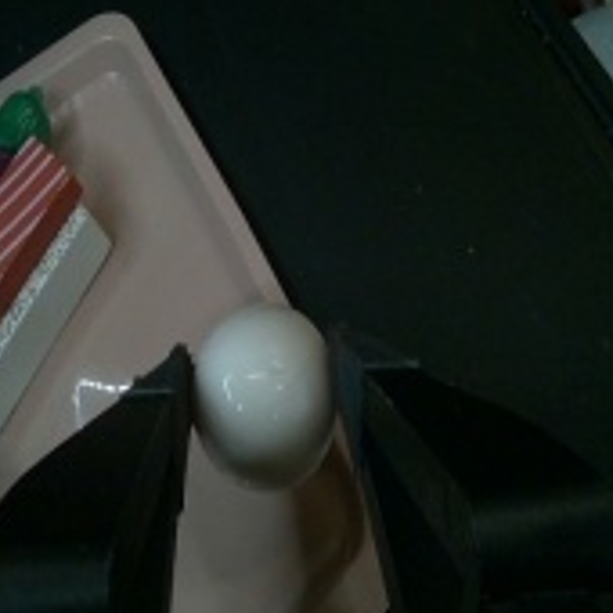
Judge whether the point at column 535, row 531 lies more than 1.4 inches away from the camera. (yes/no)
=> Yes.
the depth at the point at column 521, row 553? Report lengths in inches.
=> Its depth is about 3.0 inches.
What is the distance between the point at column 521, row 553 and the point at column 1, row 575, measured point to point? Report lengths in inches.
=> Straight line: 2.6 inches.
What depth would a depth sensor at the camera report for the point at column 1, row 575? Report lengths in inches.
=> 2.7 inches, roughly.
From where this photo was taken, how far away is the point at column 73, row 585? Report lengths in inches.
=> I'd say 2.7 inches.
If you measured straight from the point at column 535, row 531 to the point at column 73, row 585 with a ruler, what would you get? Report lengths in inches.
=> 2.3 inches or so.
